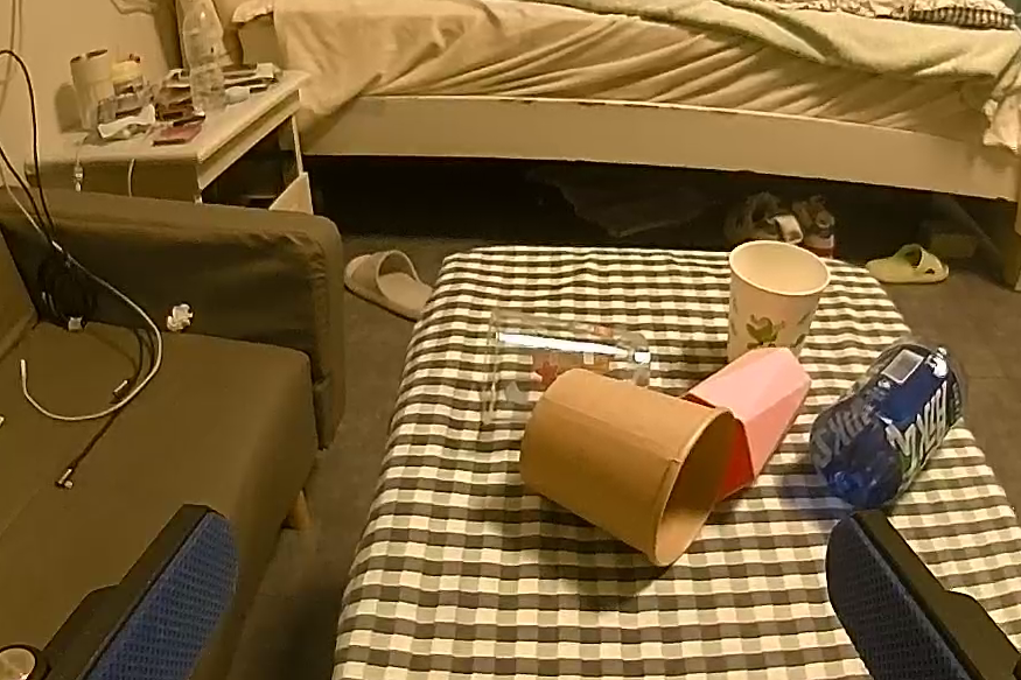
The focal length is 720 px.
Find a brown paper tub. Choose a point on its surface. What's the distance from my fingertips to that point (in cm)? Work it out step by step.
Where the fingertips would meet: pixel (528, 497), depth ≈ 13.1 cm
Brown paper tub: pixel (624, 456), depth ≈ 33.2 cm
Forward = object depth − fingertip depth = 33.2 − 13.1 = 20.1 cm
Right of the fingertips ≈ 4.5 cm
Down from the fingertips ≈ 3.4 cm
Distance = √(forward² + right² + down²) = √(20.1² + 4.5² + 3.4²) = 20.9 cm
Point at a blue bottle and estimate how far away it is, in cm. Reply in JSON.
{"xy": [883, 429], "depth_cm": 35.3}
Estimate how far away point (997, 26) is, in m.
1.287
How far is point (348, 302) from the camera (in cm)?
148.8
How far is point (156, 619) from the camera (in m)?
0.081
